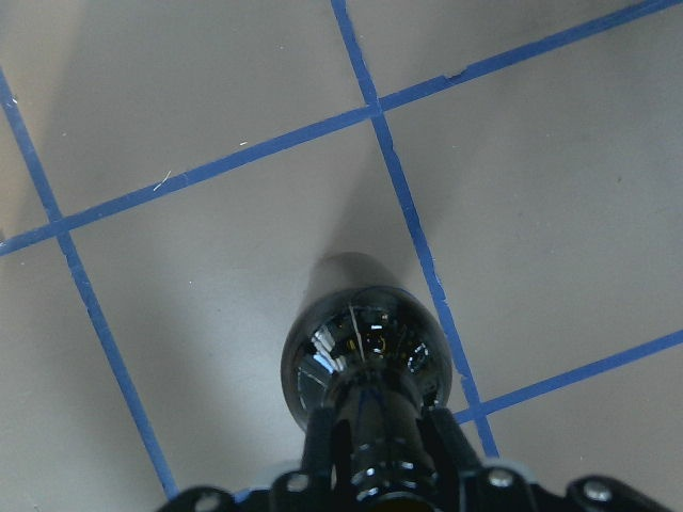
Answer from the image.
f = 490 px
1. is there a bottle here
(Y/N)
Y
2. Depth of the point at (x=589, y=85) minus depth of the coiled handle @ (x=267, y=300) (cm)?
coiled handle not visible
